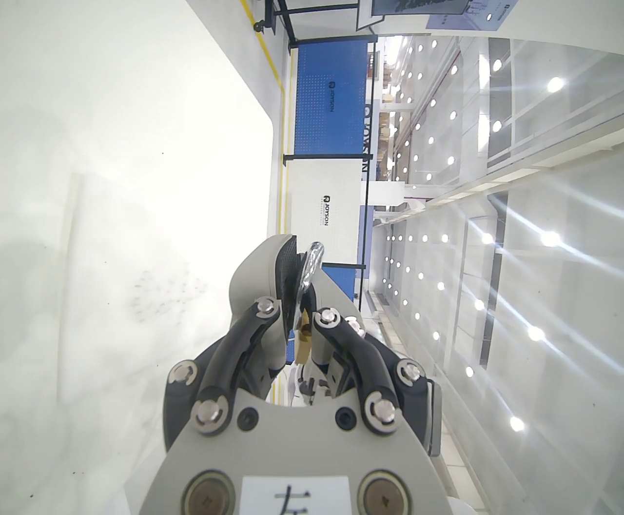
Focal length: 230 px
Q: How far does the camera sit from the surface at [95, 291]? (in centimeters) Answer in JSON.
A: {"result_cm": 20.9}
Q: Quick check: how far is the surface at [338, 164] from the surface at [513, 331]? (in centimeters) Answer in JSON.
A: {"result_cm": 630.8}
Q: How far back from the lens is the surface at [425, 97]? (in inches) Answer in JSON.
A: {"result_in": 291.4}
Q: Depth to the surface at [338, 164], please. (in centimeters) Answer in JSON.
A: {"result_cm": 301.0}
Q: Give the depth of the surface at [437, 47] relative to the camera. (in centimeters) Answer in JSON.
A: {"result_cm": 675.0}
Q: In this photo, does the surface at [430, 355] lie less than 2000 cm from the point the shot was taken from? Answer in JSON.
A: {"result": true}
